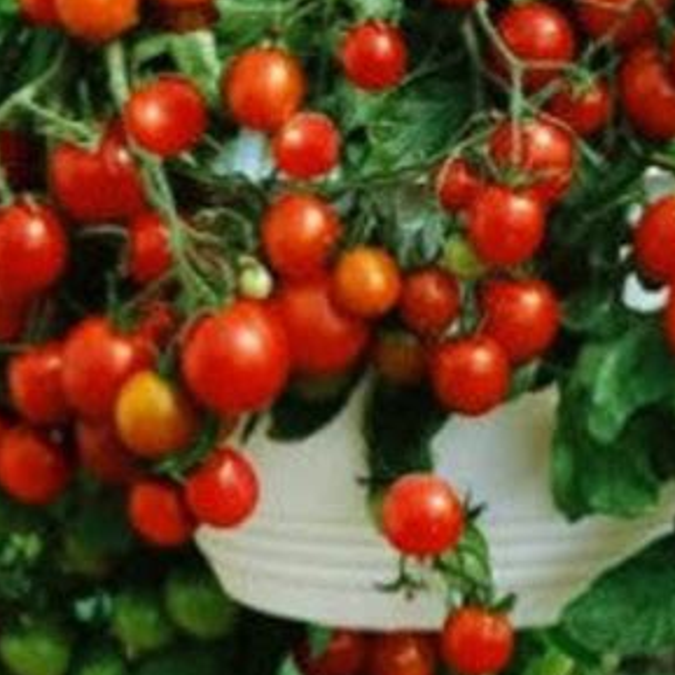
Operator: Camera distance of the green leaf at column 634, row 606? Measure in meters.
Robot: 1.27 m.
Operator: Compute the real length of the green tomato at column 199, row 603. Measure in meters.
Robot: 0.03 m.
